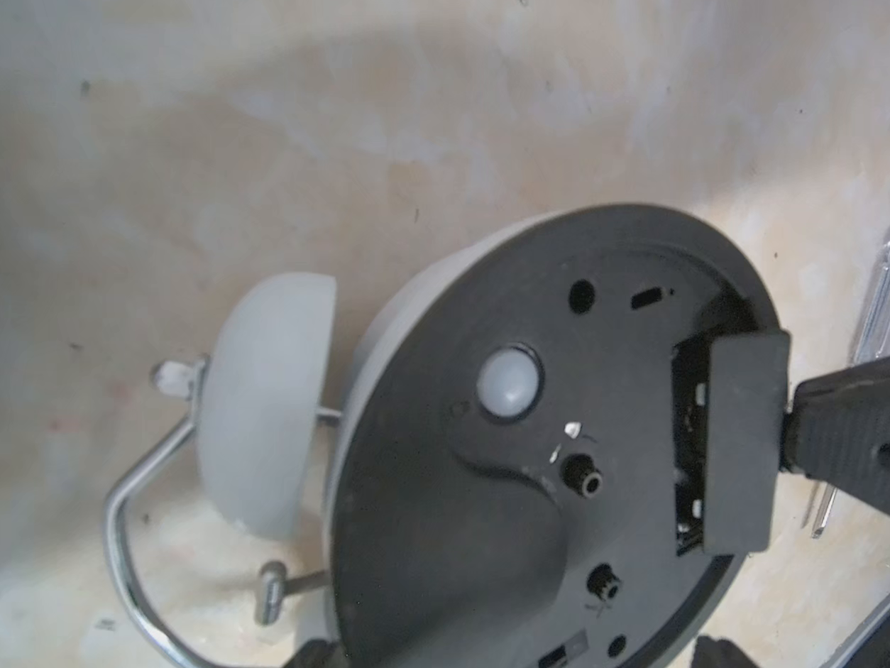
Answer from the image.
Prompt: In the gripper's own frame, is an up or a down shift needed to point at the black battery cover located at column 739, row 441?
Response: It's up.

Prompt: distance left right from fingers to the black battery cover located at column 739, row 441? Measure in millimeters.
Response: My estimate is 49 mm right.

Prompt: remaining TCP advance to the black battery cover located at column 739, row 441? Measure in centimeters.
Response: Approximately 2.1 cm.

